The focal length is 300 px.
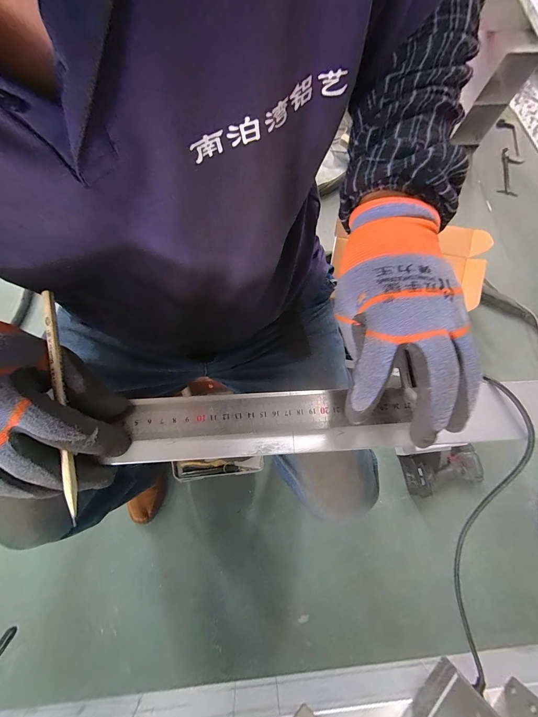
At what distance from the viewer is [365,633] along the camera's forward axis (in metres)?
0.770

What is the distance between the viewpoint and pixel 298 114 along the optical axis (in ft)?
0.624

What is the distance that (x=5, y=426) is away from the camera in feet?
0.595

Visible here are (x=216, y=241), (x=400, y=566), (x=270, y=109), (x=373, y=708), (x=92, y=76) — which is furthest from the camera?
(x=400, y=566)

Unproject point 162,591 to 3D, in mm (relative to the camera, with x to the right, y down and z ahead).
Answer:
(-287, 627, 795)

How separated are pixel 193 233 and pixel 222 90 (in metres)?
0.090

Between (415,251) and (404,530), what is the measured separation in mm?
909

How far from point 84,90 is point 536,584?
4.273ft

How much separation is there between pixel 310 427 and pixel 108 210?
0.690 ft

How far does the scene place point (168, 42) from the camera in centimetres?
13.2

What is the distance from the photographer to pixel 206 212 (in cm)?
21.4

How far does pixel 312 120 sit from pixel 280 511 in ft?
3.025

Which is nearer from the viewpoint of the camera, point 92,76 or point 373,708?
point 92,76

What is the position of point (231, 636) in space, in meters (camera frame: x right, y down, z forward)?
(-0.094, 0.699, 0.742)

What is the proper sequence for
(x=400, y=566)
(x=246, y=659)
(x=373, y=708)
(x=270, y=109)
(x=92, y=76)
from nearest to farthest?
(x=92, y=76), (x=270, y=109), (x=373, y=708), (x=246, y=659), (x=400, y=566)

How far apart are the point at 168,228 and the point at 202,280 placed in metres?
0.063

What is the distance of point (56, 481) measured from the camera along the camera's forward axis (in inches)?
7.93

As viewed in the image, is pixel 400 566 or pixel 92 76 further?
pixel 400 566

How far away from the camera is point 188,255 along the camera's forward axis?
0.245m

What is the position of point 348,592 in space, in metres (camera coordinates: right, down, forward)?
(0.219, 0.647, 0.815)

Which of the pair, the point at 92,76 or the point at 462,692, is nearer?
the point at 92,76

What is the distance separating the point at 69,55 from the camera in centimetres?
11.9

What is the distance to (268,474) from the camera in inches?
35.37
